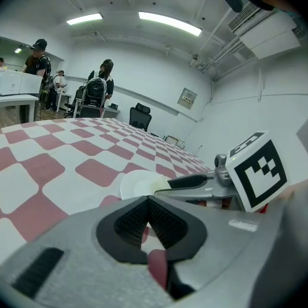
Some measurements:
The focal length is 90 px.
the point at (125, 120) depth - 275 cm
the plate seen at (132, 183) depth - 19 cm
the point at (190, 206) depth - 8 cm
